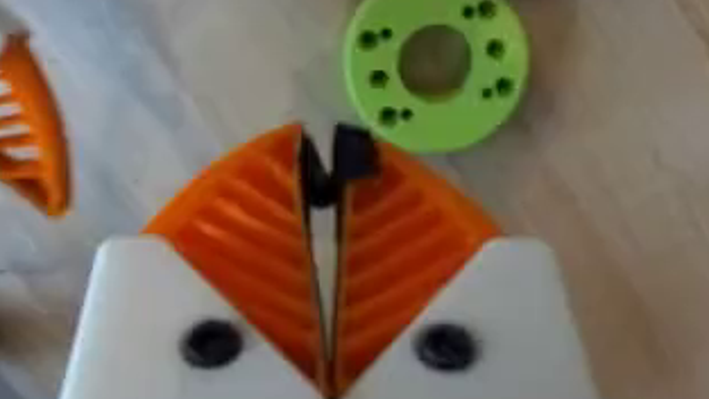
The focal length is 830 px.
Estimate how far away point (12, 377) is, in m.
0.463
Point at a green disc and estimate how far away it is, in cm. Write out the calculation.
Location: (433, 3)
Endpoints: (345, 61), (526, 61)
Span in pixels = 526 - 345 = 181 px
Real span ≈ 8.8 cm
Distance from the camera = focal length · real span / span in pixels = 830 · 8.8 / 181 = 40.4 cm
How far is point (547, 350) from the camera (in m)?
0.134
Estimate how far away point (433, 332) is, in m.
0.138
